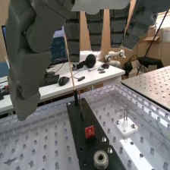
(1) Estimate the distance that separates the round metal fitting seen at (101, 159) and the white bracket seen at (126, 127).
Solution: 92 millimetres
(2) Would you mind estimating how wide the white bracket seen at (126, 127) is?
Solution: 38 millimetres
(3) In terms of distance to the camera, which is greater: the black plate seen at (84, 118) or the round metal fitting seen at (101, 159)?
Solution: the black plate
